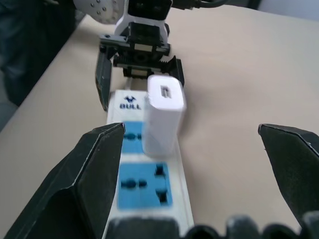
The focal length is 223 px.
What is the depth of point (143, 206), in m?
0.140
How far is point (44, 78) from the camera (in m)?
0.260
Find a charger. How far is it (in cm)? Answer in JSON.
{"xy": [162, 115], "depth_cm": 14.5}
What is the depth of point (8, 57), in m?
0.775
